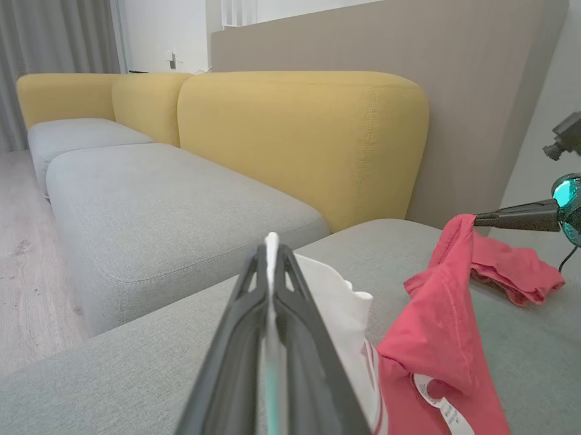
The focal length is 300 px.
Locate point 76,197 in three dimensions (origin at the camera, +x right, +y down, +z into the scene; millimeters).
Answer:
(-580, -56, 754)

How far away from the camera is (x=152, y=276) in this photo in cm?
48.7

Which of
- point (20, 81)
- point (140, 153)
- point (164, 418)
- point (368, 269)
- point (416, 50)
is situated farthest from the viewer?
point (20, 81)

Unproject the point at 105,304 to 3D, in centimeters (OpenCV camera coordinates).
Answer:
(-31.6, 14.9, 47.1)

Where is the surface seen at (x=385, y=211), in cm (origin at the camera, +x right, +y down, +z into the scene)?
(26.9, -1.8, 86.0)

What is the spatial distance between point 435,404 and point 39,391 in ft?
1.151

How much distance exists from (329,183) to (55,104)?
229.4 cm

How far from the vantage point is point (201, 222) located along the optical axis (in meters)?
0.623

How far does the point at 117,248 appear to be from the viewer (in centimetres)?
53.3

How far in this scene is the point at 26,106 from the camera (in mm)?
1930

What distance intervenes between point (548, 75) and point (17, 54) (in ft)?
11.815

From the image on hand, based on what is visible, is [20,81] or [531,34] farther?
[20,81]

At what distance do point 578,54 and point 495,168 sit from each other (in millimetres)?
385

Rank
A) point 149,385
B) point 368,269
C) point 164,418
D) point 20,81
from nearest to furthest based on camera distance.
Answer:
1. point 164,418
2. point 149,385
3. point 368,269
4. point 20,81

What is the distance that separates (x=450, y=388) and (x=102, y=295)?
512 millimetres

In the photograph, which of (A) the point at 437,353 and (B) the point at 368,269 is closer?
(A) the point at 437,353

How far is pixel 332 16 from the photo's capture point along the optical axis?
1043 millimetres

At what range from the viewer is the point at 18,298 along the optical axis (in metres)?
0.843

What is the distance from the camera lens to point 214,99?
1.171m

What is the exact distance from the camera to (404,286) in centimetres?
40.4

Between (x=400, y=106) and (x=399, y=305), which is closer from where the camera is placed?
(x=399, y=305)

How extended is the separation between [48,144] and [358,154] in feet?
4.806

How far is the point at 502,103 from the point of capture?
76.3 cm
